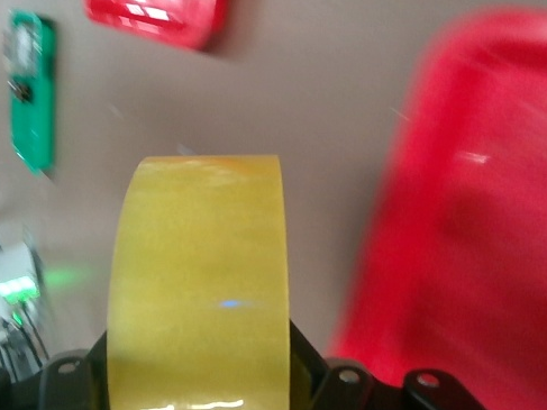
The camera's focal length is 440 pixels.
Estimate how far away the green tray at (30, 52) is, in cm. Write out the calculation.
True size ~ 33.9 cm
Opposite edges: (30, 168), (33, 13)
Size in pixels = sqrt((33 - 30)**2 + (168 - 13)**2) = 155 px
Depth = focal length * true size / size in pixels = 440 * 33.9 / 155 = 96.2 cm
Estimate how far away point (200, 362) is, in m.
0.12
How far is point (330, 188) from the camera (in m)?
0.32
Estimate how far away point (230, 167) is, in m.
0.15
